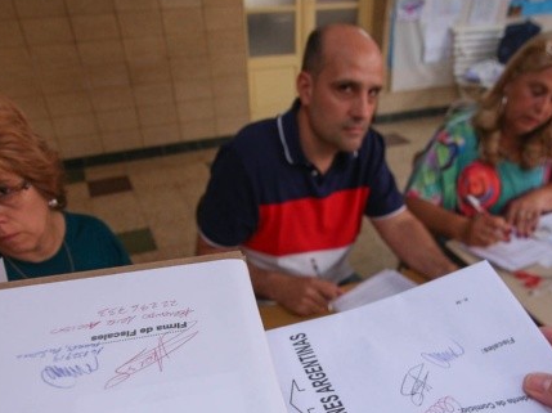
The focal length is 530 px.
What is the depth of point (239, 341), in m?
0.527
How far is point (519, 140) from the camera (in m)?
1.383
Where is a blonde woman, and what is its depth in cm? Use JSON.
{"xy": [508, 151], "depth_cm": 138.2}
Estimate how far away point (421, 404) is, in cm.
57.9
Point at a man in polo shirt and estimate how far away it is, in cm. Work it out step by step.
Position in the image: (313, 182)
Opposite edges: (282, 302), (354, 27)
Apparent span = sqrt((354 - 282)**2 + (302 - 27)**2) = 284 px
Real span ~ 64.8 cm
Depth = focal length * real span / apparent span = 530 * 64.8 / 284 = 120.9 cm
